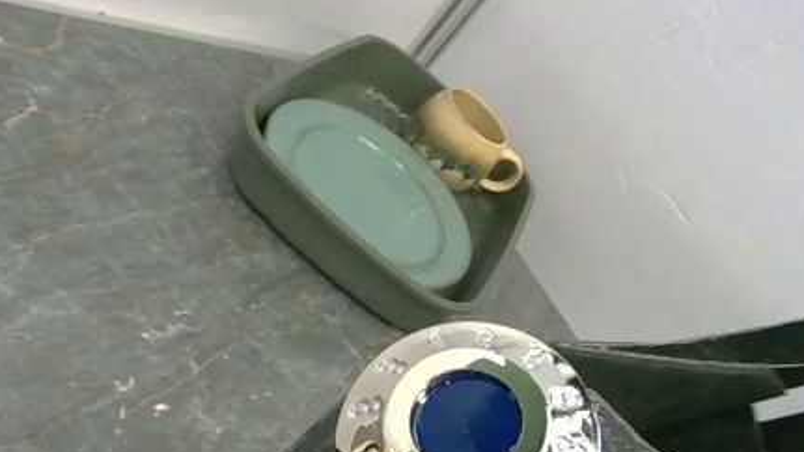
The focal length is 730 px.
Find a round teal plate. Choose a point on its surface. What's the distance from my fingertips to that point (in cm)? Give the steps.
Where the fingertips would meet: pixel (472, 407), depth ≈ 14.9 cm
Round teal plate: pixel (351, 163), depth ≈ 68.3 cm
Ahead = object depth − fingertip depth = 68.3 − 14.9 = 53.4 cm
Right of the fingertips ≈ -11.9 cm
Down from the fingertips ≈ -16.1 cm
Straight-line distance = √(ahead² + right² + down²) = √(53.4² + (-11.9)² + (-16.1)²) = 57.0 cm
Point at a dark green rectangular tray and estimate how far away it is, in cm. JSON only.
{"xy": [368, 75], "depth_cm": 80.5}
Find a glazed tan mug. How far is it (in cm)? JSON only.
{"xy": [456, 131], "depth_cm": 74.0}
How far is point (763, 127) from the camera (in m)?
0.741
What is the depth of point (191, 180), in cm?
56.3
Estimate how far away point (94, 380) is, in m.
0.414
